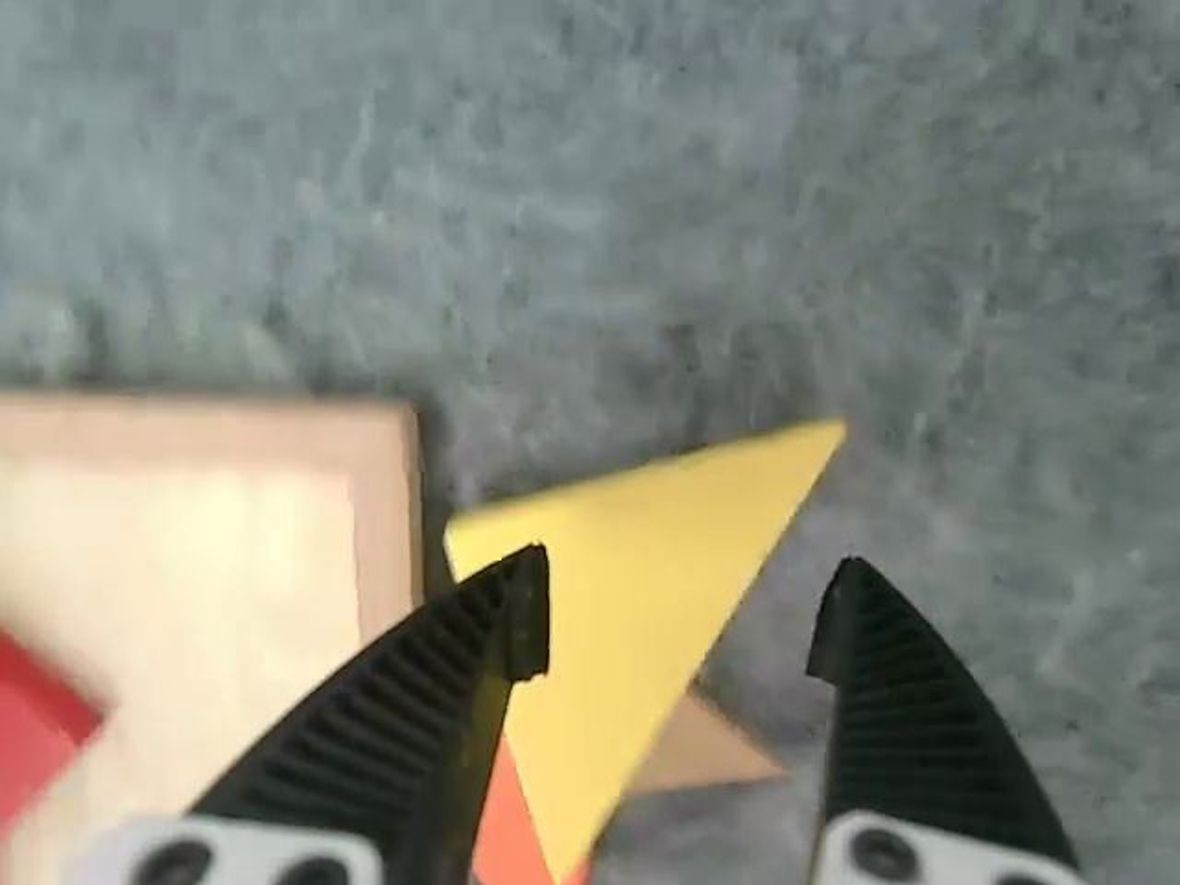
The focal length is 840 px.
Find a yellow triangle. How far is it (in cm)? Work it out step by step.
Location: (657, 544)
Edges: (472, 513), (704, 656)
Apparent size = √((704 - 472)² + (656 - 513)²) = 273 px
Actual size ≈ 4.8 cm
Distance = focal length × actual size / apparent size = 840 × 4.8 / 273 = 14.8 cm
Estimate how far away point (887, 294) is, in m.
0.145
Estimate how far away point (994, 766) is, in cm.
8.5
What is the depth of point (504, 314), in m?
0.145
